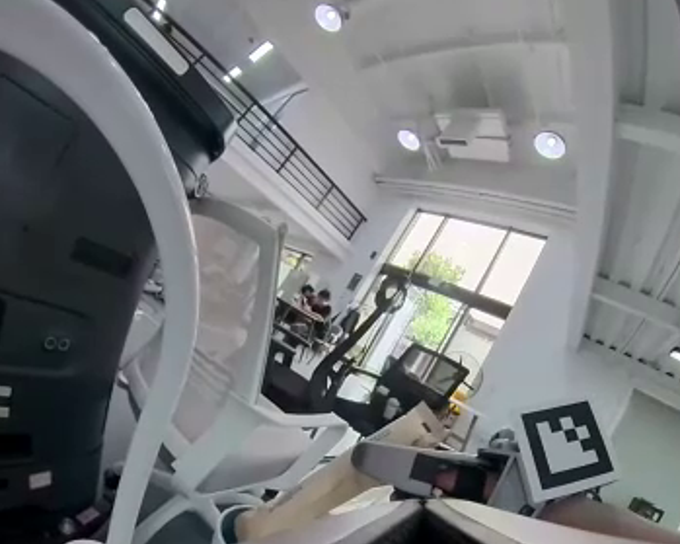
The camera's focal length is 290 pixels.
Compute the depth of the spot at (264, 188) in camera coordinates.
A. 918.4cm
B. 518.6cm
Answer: B.
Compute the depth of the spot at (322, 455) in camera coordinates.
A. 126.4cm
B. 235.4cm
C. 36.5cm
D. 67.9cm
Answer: D.
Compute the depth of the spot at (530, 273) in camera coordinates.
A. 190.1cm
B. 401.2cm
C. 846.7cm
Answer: B.
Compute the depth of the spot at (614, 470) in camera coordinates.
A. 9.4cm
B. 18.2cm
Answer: A.
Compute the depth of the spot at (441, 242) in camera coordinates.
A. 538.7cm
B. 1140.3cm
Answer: A.
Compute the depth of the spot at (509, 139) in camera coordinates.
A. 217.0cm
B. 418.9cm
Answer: B.
